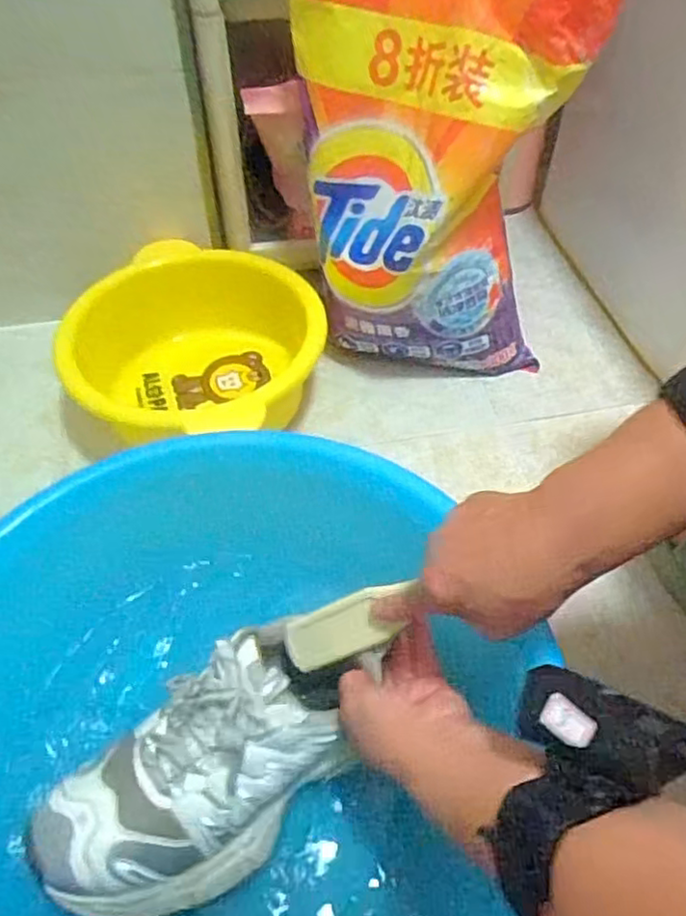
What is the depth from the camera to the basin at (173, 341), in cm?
72.9
